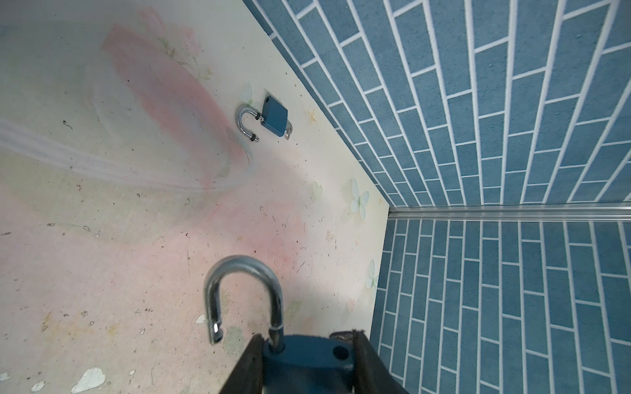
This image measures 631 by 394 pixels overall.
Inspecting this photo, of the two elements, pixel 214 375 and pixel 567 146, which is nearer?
pixel 214 375

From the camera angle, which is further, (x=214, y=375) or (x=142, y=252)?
(x=214, y=375)

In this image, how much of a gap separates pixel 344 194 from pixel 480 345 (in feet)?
1.63

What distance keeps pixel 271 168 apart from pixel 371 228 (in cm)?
40.5

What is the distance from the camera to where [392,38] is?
314 millimetres

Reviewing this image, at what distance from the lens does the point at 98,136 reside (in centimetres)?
20.4

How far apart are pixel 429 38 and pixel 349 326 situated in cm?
55.4

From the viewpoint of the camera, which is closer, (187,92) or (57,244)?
(57,244)

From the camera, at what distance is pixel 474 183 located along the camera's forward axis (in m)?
0.56

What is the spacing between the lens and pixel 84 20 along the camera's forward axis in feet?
0.65

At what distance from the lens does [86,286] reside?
0.649 ft

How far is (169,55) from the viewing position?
9.77 inches

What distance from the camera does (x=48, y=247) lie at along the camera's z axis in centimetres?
18.1

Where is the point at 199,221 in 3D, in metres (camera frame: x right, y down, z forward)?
(-0.133, 0.007, 0.274)

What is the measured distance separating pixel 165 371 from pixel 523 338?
72.7 cm

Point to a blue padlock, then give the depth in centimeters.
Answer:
[306, 365], 7.2 centimeters

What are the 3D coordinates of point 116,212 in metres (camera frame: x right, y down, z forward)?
(-0.184, -0.003, 0.213)

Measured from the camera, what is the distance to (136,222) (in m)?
0.23
